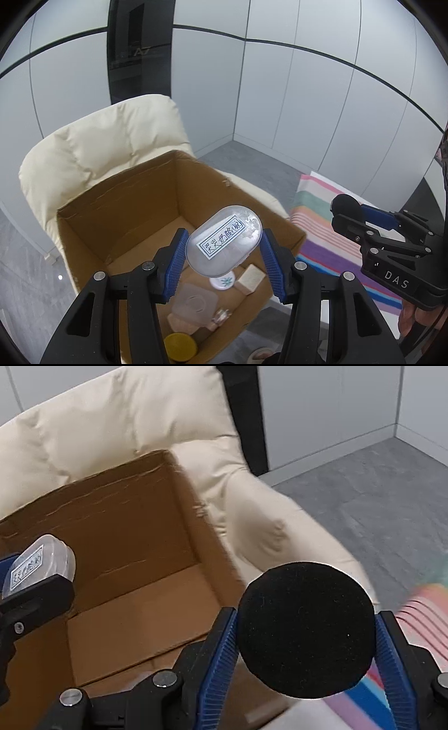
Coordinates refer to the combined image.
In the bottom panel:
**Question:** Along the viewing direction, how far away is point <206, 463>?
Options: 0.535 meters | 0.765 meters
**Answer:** 0.535 meters

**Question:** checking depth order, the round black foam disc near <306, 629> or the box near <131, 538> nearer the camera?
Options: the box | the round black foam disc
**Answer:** the round black foam disc

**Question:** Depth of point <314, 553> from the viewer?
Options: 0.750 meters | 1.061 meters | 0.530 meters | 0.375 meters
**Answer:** 0.375 meters

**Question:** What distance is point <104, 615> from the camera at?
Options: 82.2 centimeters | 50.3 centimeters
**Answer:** 50.3 centimeters

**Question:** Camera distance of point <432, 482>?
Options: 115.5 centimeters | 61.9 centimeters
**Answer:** 115.5 centimeters

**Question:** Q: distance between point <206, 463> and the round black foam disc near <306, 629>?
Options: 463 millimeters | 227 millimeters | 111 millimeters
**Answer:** 463 millimeters

